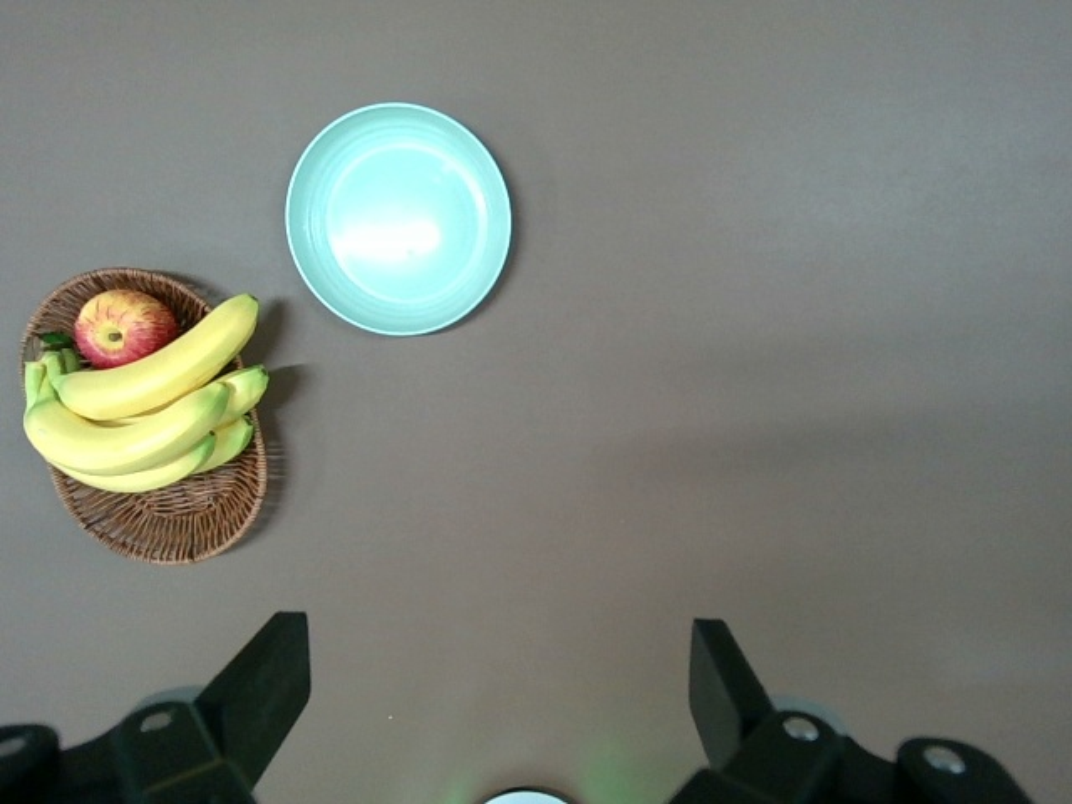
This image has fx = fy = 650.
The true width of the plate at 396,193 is 19.7 cm.
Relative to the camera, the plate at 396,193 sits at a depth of 58.1 cm.
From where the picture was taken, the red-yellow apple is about 53.6 cm away.
